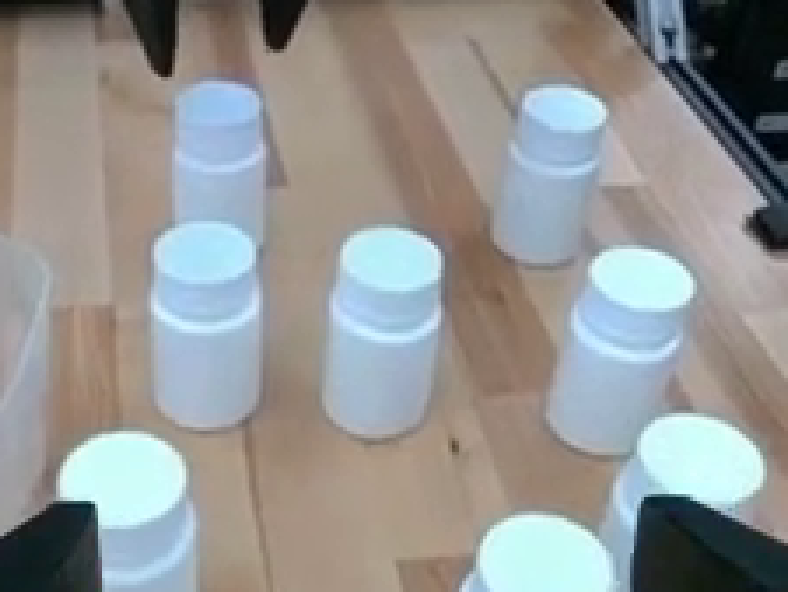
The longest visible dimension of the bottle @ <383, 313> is 0.08 meters.
